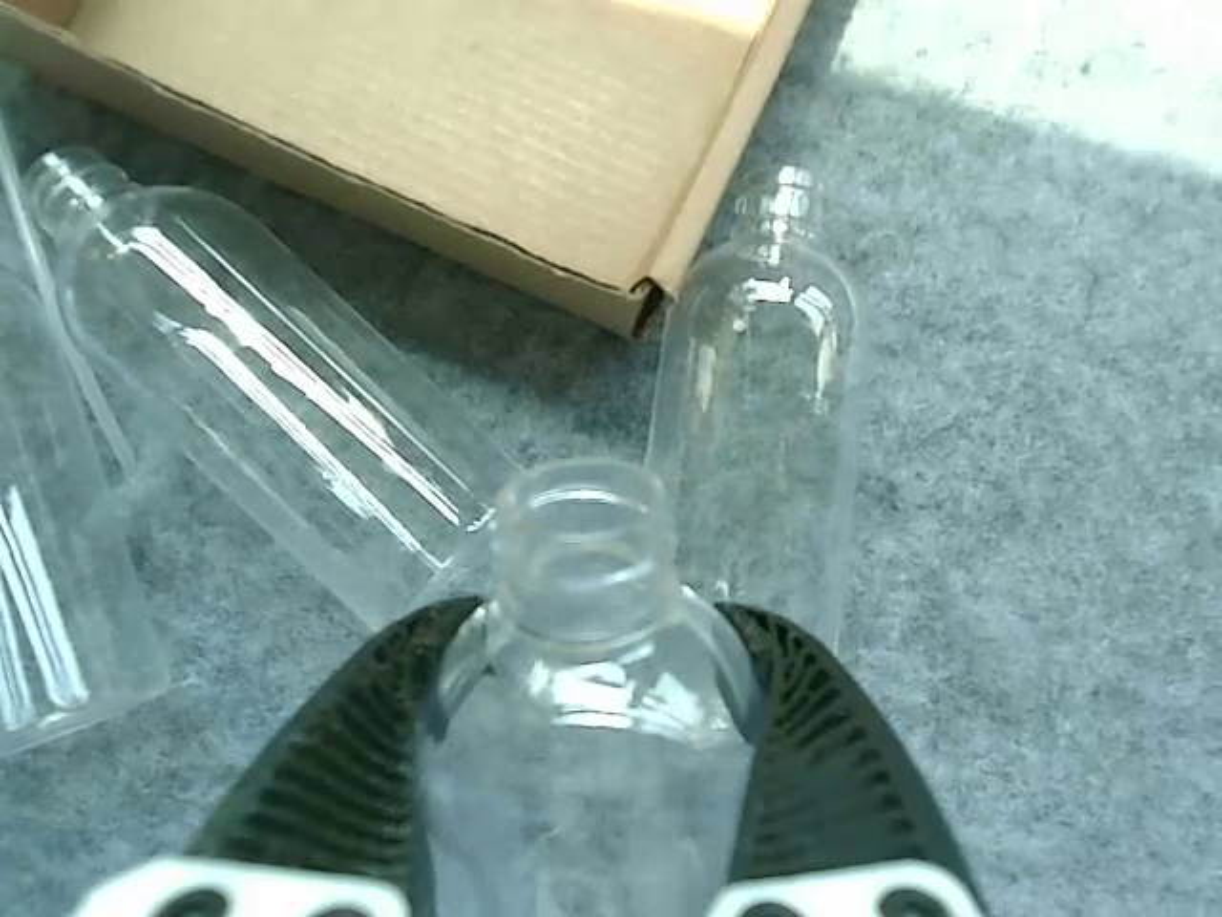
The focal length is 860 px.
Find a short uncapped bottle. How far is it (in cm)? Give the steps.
Location: (755, 402)
Edges: (655, 387), (856, 409)
Size in the image = √((856 - 655)² + (409 - 387)²) = 202 px
Actual size ≈ 4.6 cm
Distance from the camera = focal length × actual size / size in the image = 860 × 4.6 / 202 = 19.6 cm
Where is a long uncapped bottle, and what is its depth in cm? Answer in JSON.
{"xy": [270, 383], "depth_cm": 18.8}
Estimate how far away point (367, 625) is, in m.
0.185
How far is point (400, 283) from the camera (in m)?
0.192
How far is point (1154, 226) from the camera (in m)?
0.207
